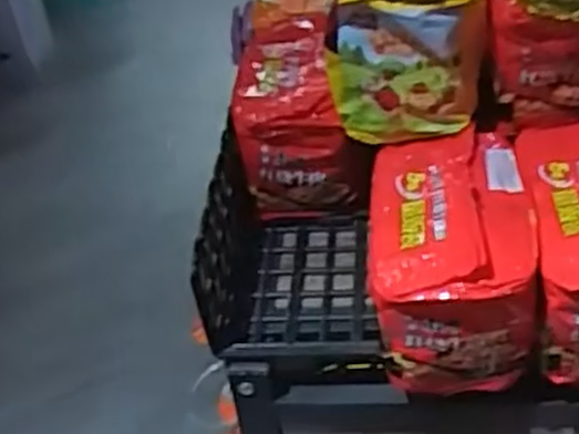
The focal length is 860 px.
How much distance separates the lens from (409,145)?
2.631ft

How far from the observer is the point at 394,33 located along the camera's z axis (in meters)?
0.73

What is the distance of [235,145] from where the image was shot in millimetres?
873

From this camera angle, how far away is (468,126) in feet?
2.55

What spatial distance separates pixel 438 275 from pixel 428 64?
19.6cm

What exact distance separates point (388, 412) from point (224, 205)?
0.26m

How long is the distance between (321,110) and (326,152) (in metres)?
0.04

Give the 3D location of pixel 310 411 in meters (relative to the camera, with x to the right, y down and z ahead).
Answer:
(0.021, 0.189, 0.832)

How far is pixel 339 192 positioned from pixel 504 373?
25.5 centimetres

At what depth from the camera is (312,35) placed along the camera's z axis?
37.54 inches

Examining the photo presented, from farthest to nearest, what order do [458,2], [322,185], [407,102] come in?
[322,185]
[407,102]
[458,2]

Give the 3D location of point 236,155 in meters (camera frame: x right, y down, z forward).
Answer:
(-0.054, -0.063, 0.883)

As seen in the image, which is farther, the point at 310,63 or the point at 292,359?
the point at 310,63

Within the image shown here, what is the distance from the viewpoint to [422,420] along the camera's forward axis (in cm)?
82.3

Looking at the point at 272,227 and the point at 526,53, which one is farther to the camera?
the point at 272,227

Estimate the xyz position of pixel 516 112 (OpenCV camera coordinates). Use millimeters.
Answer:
(210, -97, 780)

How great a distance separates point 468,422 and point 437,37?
0.37m

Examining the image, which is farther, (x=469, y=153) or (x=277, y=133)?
(x=277, y=133)

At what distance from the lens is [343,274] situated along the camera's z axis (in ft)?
2.81

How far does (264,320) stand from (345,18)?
298mm

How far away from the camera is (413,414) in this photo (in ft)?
2.68

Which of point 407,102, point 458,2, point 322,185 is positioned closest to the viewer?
point 458,2

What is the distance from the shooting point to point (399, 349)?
0.72 meters
